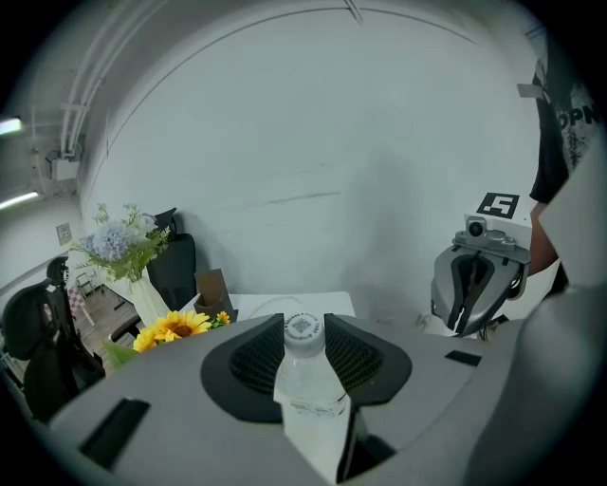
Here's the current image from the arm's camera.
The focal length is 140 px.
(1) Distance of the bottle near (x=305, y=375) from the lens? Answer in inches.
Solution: about 8.4in
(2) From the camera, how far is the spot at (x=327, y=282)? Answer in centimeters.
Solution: about 67.0cm
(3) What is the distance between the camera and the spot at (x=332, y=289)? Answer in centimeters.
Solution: about 67.8cm
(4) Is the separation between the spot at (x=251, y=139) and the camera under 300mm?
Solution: nope
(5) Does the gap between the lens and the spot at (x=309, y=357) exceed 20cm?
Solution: nope
